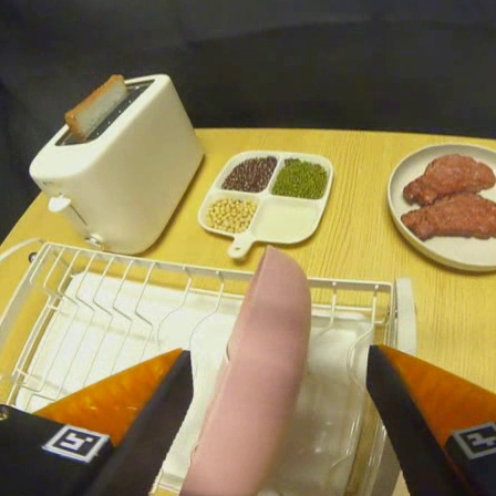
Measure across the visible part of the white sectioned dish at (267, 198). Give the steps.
Physical size ≈ 15.9 cm
Edge pixels: (201, 203), (325, 209)
Size in the image = √((325 − 201)² + (209 − 203)²) = 124 px
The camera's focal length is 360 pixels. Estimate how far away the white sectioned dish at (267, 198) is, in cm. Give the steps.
Distance from the camera = focal length × physical size / size in the image = 360 × 15.9 / 124 = 46.2 cm
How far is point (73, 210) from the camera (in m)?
0.35
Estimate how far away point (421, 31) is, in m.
0.43
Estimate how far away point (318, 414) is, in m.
0.26
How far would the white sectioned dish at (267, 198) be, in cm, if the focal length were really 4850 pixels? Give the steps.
Distance from the camera = focal length × physical size / size in the image = 4850 × 15.9 / 124 = 621.9 cm
